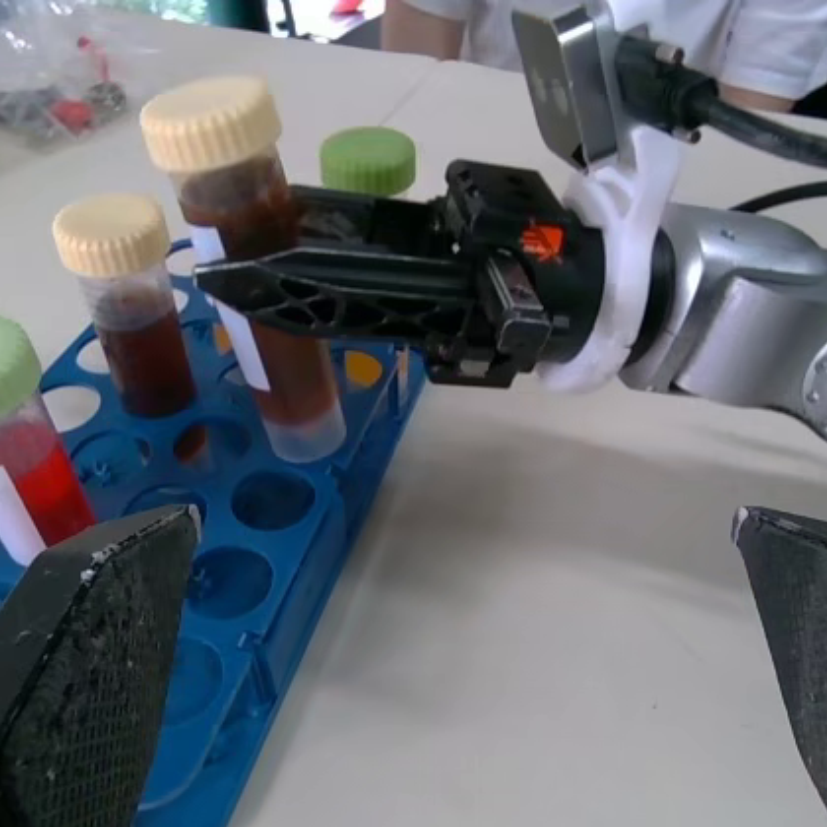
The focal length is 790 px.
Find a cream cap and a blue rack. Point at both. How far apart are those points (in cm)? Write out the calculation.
Cream cap: at (203, 127), depth: about 18.8 cm
Blue rack: at (282, 526), depth: about 26.7 cm
Gap in the image plane: about 10.2 cm
Depth gap = 26.7 - 18.8 = 7.9 cm
Straight-line distance = sqrt(gap in the image plane^2 + depth gap^2) = sqrt(10.2^2 + 7.9^2) = 12.9 cm
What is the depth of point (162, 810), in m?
0.228
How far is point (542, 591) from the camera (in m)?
0.288
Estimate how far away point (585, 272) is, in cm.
21.9
